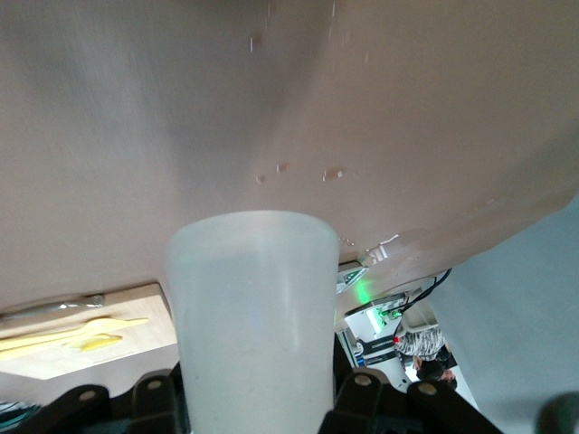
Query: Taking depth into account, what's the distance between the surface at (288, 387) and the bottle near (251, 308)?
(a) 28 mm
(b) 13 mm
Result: a
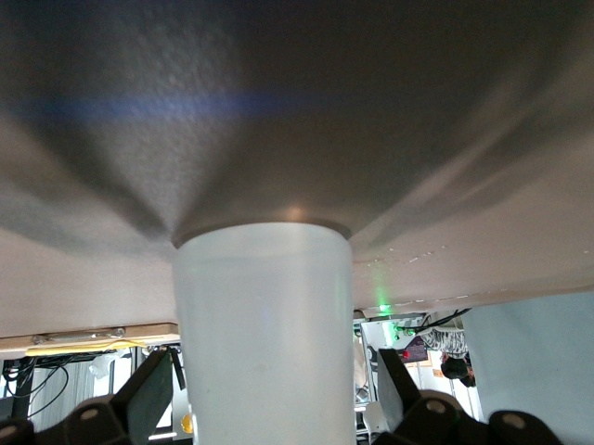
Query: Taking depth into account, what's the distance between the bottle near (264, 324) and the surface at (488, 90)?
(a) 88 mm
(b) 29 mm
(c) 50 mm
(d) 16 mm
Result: a
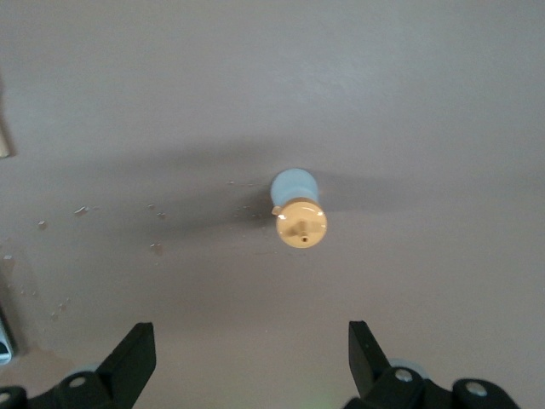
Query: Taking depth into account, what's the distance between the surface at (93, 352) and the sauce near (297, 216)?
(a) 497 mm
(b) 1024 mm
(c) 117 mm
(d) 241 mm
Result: a
